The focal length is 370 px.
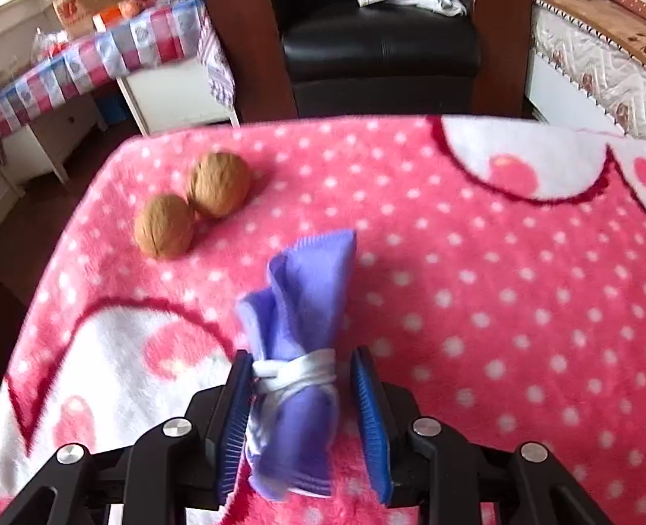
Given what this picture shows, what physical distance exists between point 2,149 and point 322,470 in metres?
1.832

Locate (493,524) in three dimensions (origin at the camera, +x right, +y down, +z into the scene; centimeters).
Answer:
(5.6, 8.3, 8.6)

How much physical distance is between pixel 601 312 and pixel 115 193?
0.910ft

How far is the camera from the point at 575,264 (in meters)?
0.141

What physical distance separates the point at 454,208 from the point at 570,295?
0.071m

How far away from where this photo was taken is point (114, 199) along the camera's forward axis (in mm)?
203

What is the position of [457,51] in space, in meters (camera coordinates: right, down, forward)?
(0.375, -0.572, 0.828)

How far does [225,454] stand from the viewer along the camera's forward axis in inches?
2.83

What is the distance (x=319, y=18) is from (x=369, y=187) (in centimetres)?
98.2

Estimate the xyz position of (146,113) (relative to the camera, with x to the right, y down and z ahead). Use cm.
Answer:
(-61.6, -53.3, 110.7)

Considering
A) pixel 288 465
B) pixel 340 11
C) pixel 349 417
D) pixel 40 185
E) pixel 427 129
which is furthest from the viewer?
pixel 40 185

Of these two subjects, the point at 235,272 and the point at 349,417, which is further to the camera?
the point at 235,272

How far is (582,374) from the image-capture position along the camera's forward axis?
0.364ft

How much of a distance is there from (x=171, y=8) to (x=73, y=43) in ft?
1.773

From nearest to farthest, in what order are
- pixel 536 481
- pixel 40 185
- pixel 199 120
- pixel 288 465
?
pixel 536 481 → pixel 288 465 → pixel 199 120 → pixel 40 185

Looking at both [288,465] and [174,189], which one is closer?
[288,465]

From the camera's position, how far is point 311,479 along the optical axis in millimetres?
95

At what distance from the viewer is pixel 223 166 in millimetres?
176

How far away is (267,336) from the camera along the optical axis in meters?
0.118

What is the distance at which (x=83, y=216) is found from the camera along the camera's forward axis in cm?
19.3

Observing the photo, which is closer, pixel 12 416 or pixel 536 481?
pixel 536 481

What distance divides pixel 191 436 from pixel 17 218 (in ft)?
5.807

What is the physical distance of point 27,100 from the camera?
932 mm
